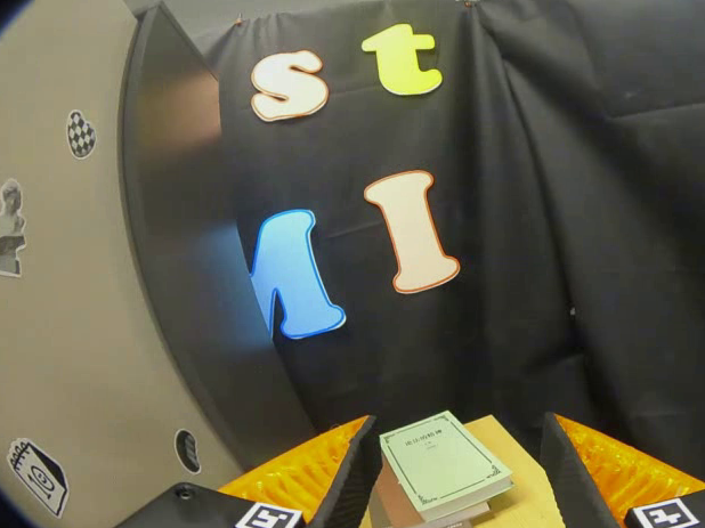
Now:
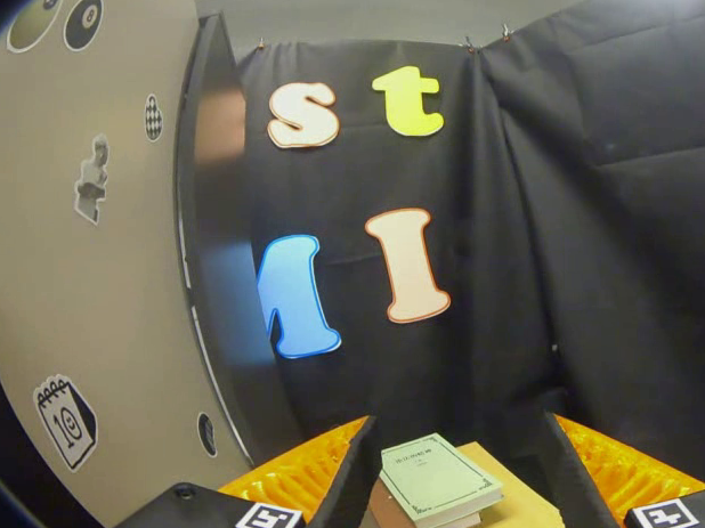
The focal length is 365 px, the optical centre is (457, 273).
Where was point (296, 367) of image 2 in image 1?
[300, 348]
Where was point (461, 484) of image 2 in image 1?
[469, 470]
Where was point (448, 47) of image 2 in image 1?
[442, 2]
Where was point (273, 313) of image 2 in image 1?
[273, 293]
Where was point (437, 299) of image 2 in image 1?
[445, 265]
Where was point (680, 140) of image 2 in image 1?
[702, 91]
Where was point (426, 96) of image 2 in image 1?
[421, 53]
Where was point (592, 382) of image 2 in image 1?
[612, 351]
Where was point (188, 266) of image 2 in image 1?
[143, 280]
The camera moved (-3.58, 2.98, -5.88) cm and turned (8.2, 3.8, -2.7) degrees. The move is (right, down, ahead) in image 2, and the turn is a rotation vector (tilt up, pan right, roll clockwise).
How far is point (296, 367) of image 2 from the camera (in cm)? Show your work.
Match in image 1: (300, 348)
Lens distortion: too large to triangulate
Depth by eye ≈ 73.9 cm
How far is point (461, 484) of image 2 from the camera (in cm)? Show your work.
Match in image 1: (469, 470)
Lens distortion: too large to triangulate
Depth by eye ≈ 53.1 cm
